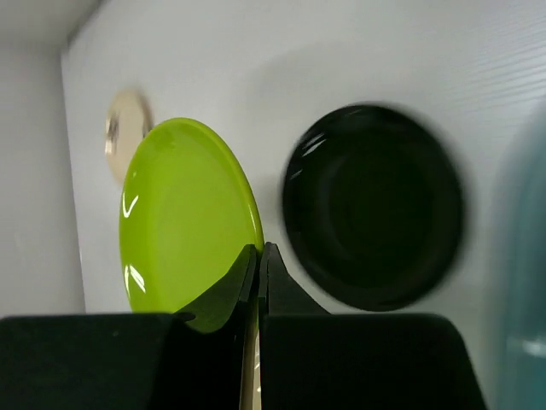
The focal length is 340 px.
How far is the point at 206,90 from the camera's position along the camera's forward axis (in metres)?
0.385

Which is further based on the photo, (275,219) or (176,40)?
(176,40)

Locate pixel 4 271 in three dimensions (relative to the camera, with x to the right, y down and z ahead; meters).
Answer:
(-0.580, 0.137, 0.716)

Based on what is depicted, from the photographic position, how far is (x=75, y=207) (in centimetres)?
77.6

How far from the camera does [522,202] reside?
190 mm

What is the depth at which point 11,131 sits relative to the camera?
2.421ft

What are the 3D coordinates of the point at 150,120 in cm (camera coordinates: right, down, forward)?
(-17.9, -12.4, 48.3)

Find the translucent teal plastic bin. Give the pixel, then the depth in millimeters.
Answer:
(525, 256), 191 millimeters

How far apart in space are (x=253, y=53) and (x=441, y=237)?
0.242m

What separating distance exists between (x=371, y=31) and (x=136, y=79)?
38.4 centimetres

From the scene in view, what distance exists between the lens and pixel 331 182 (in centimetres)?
27.1

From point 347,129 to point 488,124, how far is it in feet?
0.294

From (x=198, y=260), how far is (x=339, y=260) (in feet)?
0.395

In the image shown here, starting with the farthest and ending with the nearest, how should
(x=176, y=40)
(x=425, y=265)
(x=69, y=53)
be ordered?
1. (x=69, y=53)
2. (x=176, y=40)
3. (x=425, y=265)

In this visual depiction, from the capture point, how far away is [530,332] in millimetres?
193

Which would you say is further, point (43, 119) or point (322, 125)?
point (43, 119)

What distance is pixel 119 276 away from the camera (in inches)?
24.50

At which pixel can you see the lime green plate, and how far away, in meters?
(183, 213), 0.208 meters

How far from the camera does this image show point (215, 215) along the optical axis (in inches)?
7.28

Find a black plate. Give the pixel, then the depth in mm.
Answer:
(375,205), 243 mm
